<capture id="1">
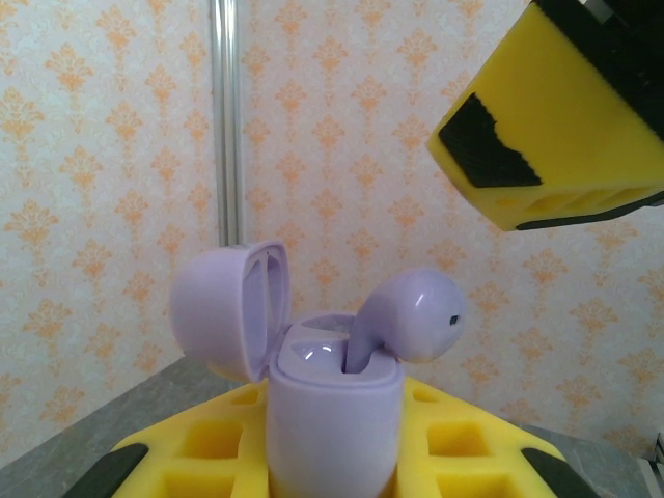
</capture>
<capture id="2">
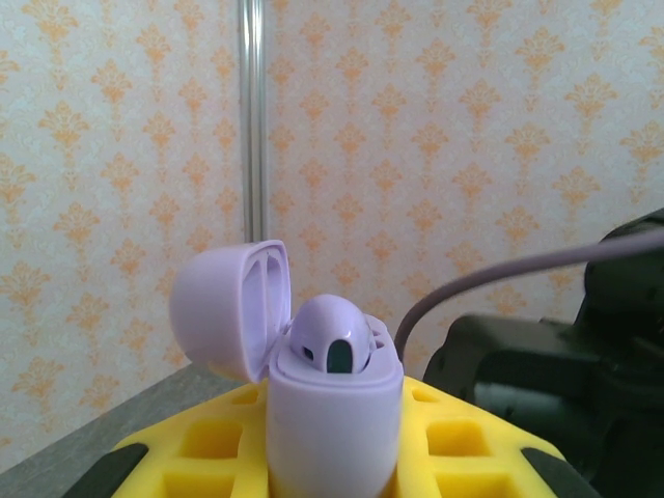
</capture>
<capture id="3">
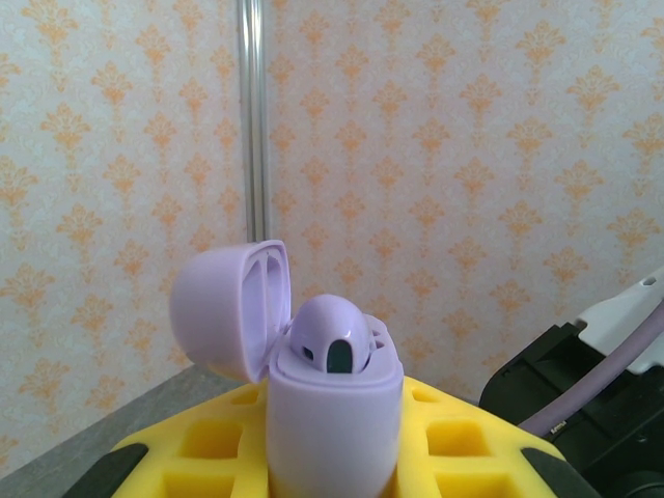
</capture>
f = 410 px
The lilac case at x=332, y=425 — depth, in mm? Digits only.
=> 56
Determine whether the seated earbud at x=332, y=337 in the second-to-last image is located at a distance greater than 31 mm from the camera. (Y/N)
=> Y
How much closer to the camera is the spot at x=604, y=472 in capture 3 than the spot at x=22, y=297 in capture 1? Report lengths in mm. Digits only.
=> 335
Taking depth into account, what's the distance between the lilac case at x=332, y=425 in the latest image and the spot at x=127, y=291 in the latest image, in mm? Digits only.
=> 627
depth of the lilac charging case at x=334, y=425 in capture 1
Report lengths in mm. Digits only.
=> 53
